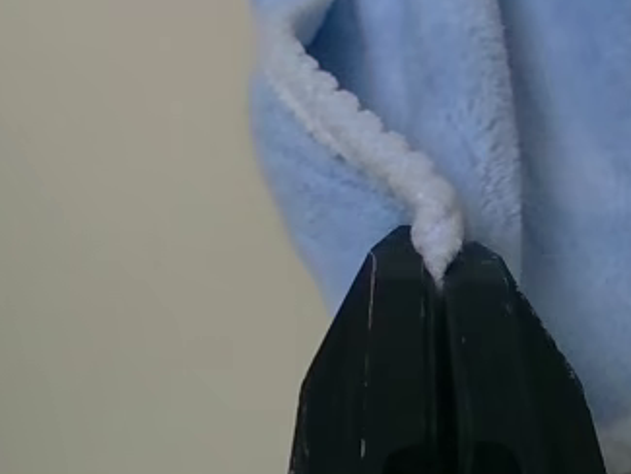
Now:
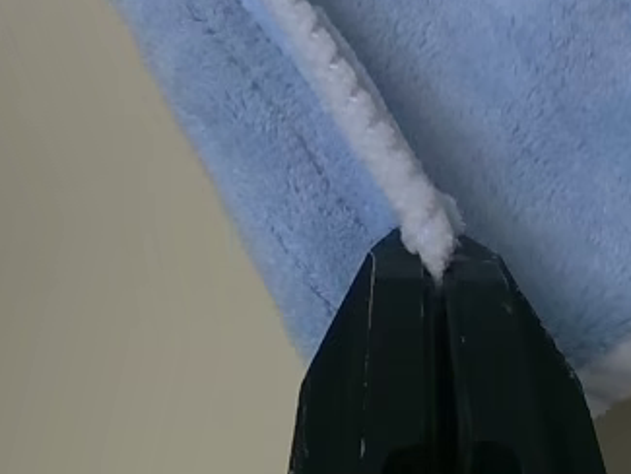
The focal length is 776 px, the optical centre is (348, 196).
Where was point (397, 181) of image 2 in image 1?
moved
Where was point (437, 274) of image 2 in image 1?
on the gripper
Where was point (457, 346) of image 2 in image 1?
on the gripper
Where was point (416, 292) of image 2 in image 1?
on the gripper
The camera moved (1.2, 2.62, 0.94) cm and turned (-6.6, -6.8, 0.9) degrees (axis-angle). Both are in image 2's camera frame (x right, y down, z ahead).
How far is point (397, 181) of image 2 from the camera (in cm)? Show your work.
In image 1: it moved, so can't triangulate
Depth by eye: about 13.2 cm
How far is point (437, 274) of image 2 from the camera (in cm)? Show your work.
In image 1: it moves with the camera, so can't triangulate
Depth by eye: about 11.3 cm
